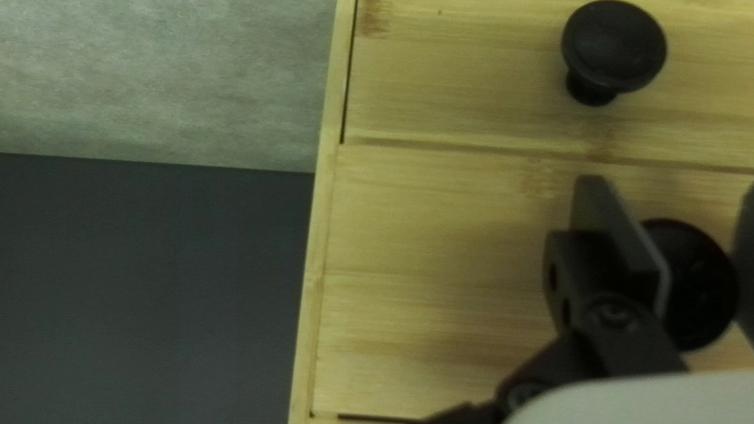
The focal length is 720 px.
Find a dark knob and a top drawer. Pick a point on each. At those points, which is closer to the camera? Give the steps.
Dark knob: pixel (612, 40), depth ≈ 21.1 cm
Top drawer: pixel (458, 68), depth ≈ 23.4 cm
Compare the depths: 21.1 < 23.4
Closer to the camera: dark knob
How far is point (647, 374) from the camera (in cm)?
10.1
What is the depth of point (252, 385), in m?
0.44
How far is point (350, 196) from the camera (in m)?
0.20
